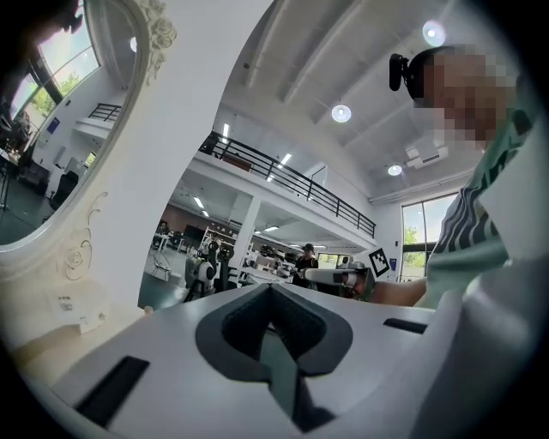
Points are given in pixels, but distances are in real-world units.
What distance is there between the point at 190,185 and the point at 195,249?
3.19 m

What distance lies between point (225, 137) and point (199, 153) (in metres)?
0.95

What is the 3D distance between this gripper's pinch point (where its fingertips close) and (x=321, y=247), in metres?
6.66

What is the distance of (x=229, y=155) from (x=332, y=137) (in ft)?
13.34

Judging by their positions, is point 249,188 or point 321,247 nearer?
point 249,188

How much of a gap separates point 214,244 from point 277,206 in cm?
169.3

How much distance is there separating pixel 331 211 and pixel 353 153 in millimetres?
2931

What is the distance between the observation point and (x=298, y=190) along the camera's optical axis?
3.71 metres

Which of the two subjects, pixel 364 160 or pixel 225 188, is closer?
pixel 225 188

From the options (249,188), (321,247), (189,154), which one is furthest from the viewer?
(321,247)

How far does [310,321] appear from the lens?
0.204ft

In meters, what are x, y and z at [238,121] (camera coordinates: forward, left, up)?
(4.229, 1.381, 3.842)

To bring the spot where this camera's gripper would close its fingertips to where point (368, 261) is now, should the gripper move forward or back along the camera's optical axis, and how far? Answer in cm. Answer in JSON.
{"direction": "forward", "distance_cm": 13.1}

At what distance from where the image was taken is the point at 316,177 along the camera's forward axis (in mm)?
5068

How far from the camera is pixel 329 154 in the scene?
4526 mm

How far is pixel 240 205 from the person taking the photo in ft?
13.32

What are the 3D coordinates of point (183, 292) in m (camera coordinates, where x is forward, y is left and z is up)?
(1.982, 1.725, -1.396)

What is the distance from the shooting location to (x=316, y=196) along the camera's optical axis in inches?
152.14

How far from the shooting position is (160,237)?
4.39 m

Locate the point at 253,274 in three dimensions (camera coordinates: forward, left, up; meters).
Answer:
(2.782, 0.455, -1.247)

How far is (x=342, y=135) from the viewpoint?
411.4 centimetres

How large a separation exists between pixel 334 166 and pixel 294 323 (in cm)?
568.6

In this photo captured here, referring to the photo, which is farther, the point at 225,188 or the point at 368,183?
the point at 368,183

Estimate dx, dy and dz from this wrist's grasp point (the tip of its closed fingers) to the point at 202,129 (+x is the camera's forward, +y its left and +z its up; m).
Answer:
(0.674, 0.547, 0.739)

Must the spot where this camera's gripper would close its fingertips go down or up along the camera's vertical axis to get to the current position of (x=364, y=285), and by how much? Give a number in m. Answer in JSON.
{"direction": "down", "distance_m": 0.086}

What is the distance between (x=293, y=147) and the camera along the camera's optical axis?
185.61 inches

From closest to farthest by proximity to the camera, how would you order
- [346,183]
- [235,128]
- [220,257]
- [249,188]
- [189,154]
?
1. [189,154]
2. [220,257]
3. [249,188]
4. [235,128]
5. [346,183]
